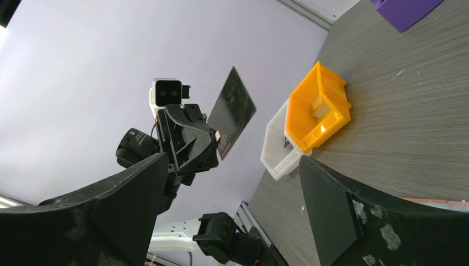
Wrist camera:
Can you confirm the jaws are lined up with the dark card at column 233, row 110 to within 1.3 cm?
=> No
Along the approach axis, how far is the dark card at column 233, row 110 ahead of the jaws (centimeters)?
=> 7.7
